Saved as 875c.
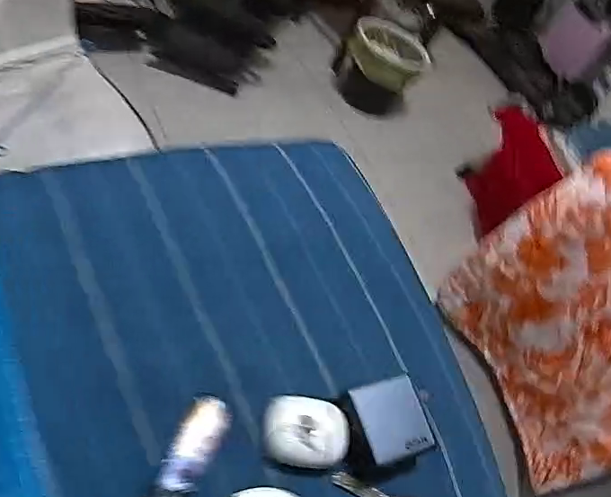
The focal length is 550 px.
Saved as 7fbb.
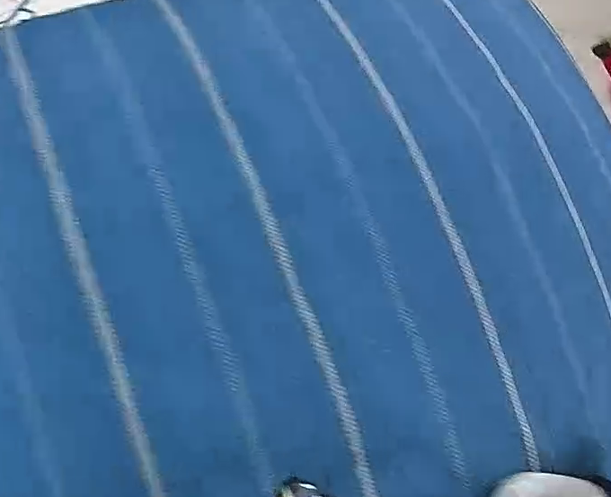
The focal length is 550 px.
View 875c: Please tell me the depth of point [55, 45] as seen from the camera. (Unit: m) 0.942 meters
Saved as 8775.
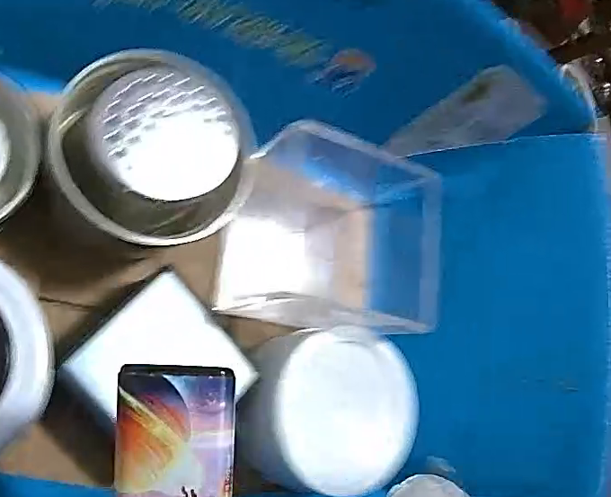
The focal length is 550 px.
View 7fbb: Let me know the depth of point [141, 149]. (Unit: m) 0.195 meters
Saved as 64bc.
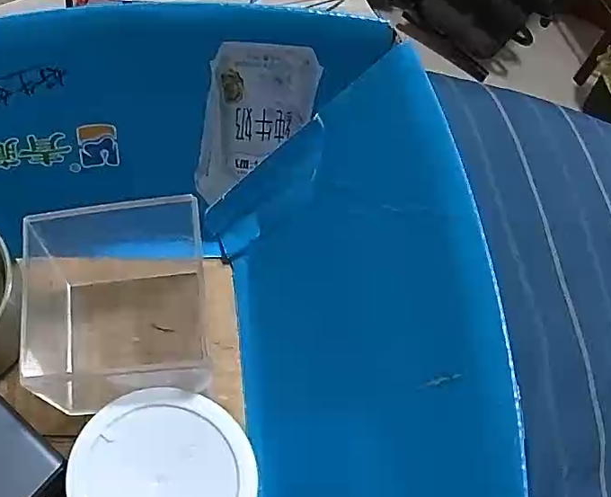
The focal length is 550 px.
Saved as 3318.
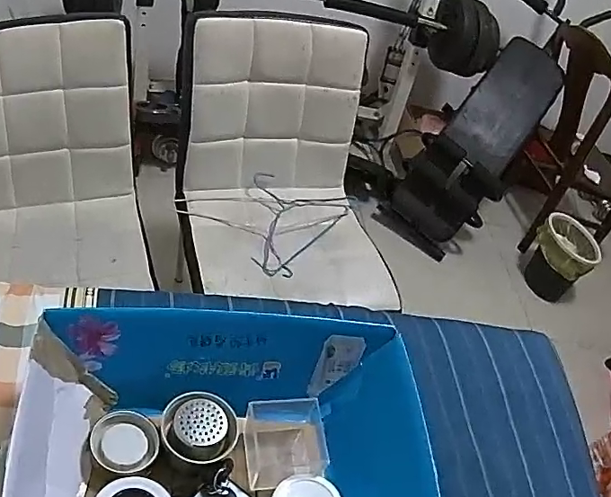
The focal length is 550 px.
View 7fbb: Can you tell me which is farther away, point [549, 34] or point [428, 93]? Point [549, 34]
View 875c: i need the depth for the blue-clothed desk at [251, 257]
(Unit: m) 0.413 meters
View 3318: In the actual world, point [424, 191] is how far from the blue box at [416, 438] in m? 1.537 meters
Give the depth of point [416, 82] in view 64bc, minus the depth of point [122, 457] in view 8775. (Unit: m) 0.097 meters
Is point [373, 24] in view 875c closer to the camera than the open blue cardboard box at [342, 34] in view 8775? No
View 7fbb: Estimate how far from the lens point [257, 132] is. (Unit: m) 0.206 meters
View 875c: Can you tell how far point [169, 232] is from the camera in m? 0.400 meters
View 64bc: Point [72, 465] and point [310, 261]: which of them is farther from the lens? Point [310, 261]
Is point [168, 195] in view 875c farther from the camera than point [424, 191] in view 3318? No
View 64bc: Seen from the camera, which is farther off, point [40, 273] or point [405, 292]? Point [40, 273]
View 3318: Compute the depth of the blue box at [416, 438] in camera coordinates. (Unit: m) 0.441 meters
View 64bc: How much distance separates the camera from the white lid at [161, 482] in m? 0.163 meters
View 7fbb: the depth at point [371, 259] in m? 0.197 meters
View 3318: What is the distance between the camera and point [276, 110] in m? 1.186 meters
